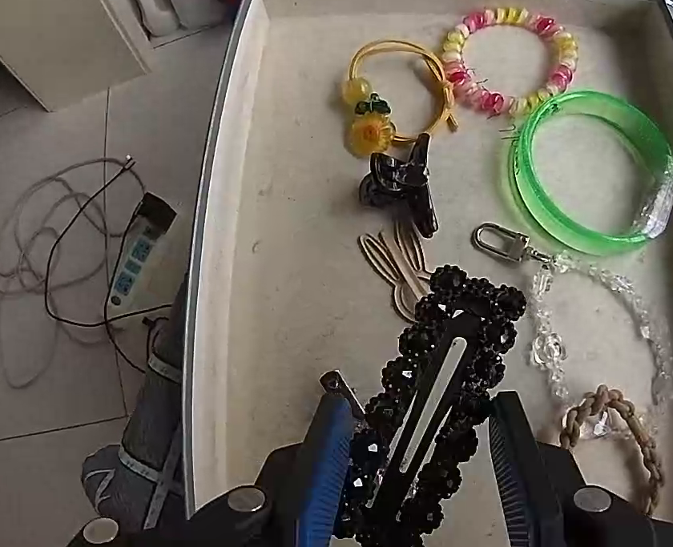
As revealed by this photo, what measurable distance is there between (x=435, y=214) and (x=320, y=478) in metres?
0.133

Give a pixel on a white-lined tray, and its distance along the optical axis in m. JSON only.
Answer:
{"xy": [231, 229], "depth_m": 0.207}

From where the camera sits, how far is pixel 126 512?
184 mm

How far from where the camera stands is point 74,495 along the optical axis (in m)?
0.742

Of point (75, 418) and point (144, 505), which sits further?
point (75, 418)

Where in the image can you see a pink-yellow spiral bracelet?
(511,61)

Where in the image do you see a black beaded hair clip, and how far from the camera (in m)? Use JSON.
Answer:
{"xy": [455, 341], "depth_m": 0.127}

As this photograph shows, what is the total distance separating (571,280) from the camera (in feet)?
0.605

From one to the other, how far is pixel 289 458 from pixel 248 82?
0.182 m

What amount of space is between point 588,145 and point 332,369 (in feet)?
0.495

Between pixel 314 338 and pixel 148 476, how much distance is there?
0.093 meters

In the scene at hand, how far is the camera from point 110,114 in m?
0.932

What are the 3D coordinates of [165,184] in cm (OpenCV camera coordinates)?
(-31.9, -16.1, 86.5)

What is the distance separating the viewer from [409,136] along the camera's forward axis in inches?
8.16

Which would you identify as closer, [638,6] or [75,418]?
[638,6]

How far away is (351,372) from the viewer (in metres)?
0.186

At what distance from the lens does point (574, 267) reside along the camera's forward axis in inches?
7.28

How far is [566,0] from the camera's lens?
0.207 metres

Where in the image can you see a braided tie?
[623, 437]

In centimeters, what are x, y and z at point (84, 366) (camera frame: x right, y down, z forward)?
(-45.6, 16.0, 79.2)

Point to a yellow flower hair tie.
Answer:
(391, 93)

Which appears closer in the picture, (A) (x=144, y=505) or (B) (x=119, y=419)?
(A) (x=144, y=505)

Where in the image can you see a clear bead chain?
[599,301]
